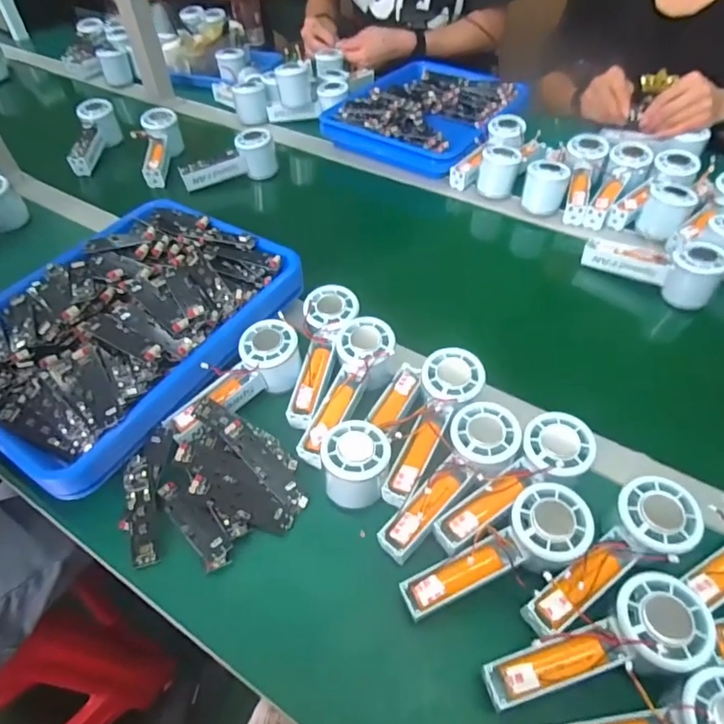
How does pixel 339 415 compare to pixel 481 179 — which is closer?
pixel 339 415

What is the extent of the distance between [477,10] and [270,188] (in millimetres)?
640

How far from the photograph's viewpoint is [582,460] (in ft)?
1.31

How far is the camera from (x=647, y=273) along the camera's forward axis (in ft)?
1.96

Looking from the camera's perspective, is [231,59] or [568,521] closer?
[568,521]

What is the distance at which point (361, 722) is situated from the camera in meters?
0.34

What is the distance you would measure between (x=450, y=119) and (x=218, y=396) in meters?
0.64

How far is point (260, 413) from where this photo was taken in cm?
50.9

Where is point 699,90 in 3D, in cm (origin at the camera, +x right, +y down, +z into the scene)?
(48.4, -39.0, 71.0)

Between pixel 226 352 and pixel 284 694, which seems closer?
pixel 284 694

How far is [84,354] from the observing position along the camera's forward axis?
469 mm

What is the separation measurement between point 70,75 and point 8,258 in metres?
0.60

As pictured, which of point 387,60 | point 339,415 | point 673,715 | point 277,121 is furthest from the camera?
point 387,60

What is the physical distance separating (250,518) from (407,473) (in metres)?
0.14

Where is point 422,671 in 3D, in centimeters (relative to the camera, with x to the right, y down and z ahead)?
(4.4, 22.3, 35.6)

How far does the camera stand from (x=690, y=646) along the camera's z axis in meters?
0.32

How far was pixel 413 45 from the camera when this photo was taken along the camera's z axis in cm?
99.9

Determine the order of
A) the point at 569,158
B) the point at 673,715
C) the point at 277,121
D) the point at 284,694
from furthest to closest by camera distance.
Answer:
the point at 277,121, the point at 569,158, the point at 284,694, the point at 673,715

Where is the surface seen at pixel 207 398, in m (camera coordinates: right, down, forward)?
(-0.145, 0.034, 0.465)

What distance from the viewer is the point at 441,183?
763mm

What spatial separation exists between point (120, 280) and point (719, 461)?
858 millimetres

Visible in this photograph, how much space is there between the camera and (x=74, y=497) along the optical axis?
1.402 feet

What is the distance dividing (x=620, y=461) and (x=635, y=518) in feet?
0.43
